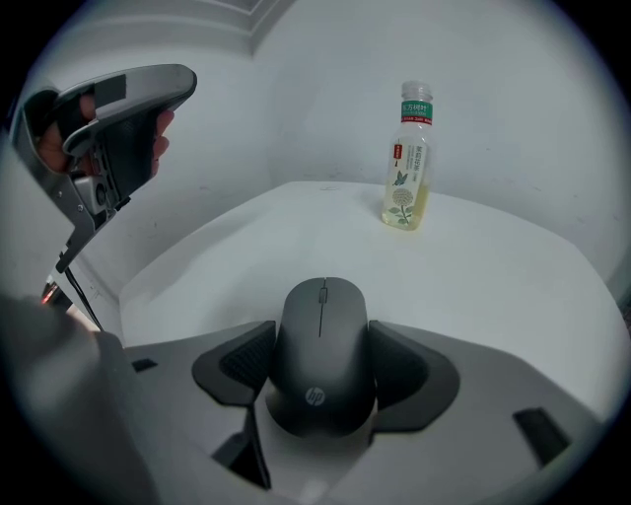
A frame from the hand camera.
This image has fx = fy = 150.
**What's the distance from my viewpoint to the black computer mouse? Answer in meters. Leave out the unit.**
0.075

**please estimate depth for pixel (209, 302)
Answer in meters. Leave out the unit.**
0.136

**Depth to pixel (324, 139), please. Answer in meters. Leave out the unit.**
0.556

